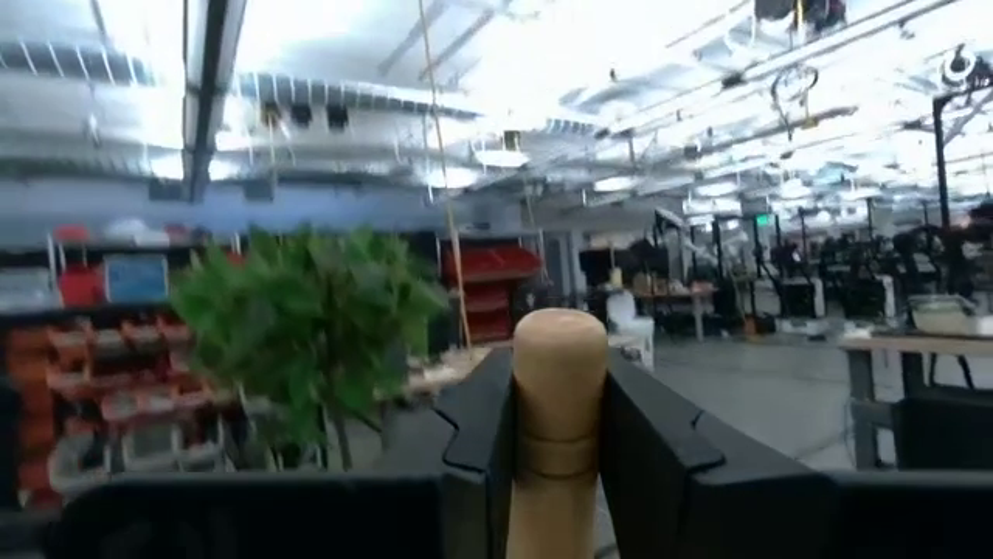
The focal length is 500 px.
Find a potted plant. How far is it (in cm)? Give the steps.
Pixel: (304, 317)
Edges: (248, 396), (357, 230)
Size in pixels = sqrt((357 - 248)**2 + (396 - 230)**2) = 199 px
Real size ~ 15.6 cm
Distance = focal length * real size / size in pixels = 500 * 15.6 / 199 = 39.2 cm
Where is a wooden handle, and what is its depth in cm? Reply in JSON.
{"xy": [560, 336], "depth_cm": 9.0}
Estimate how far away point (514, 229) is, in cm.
552.1
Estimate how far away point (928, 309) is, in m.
1.877
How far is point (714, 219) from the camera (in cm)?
585.1
